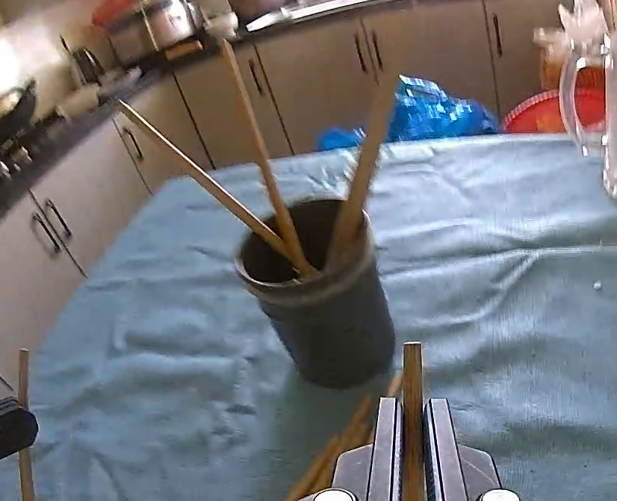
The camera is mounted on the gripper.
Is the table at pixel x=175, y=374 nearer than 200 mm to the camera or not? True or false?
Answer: false
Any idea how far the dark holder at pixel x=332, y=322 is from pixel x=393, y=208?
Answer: Around 214 mm.
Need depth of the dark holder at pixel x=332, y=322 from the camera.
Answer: Its depth is about 260 mm.
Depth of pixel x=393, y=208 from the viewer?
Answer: The depth is 445 mm.
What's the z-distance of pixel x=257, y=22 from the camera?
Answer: Estimated at 1581 mm.
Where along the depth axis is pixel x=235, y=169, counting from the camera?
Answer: About 642 mm from the camera.
